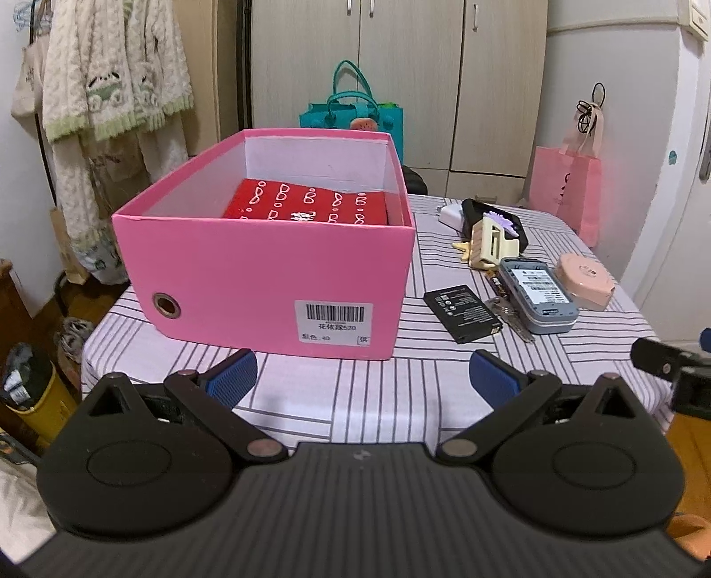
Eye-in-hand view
The range from the camera to the pink box seen at x=267, y=285 is 20.1 cm.
The range from the camera to the spot at pixel x=415, y=525 is 3.8 cm.
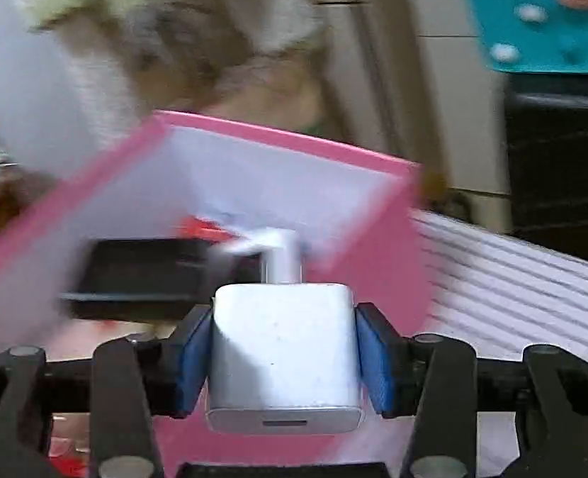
The range from the camera to the spot at pixel x=386, y=217 is 23.5 cm.
The range from the camera to the white charger block seen at x=282, y=363 is 12.2 cm.
